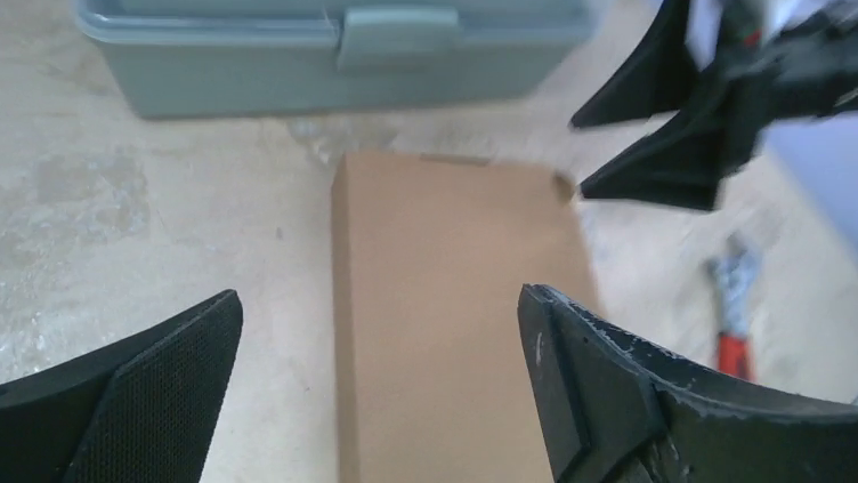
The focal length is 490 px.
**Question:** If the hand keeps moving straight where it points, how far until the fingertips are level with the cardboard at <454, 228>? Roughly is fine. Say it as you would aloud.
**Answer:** Sixteen centimetres.

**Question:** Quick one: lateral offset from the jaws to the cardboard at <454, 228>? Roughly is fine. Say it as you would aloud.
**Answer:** Right by four centimetres.

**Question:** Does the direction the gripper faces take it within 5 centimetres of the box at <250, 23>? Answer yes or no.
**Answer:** No.

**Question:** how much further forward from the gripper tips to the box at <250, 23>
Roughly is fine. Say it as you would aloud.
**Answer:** Twenty-four centimetres.

